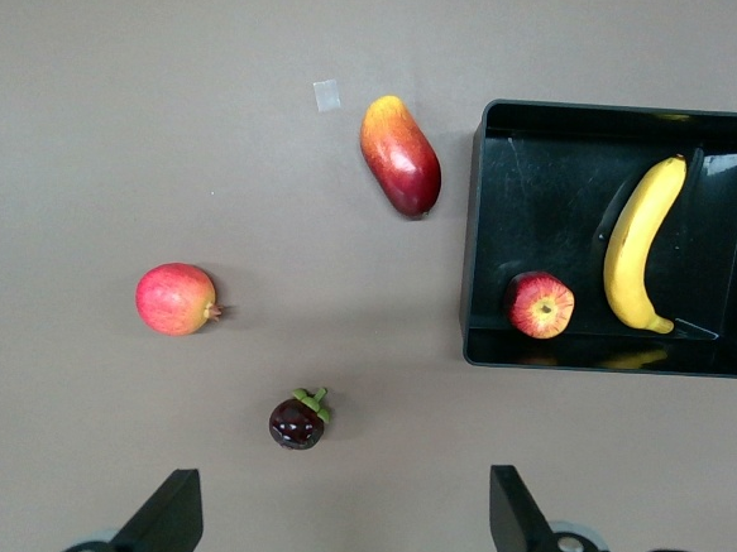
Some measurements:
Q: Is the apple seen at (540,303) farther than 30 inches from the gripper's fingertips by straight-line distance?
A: No
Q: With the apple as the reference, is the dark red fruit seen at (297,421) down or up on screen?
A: Down
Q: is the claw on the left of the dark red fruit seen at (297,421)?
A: No
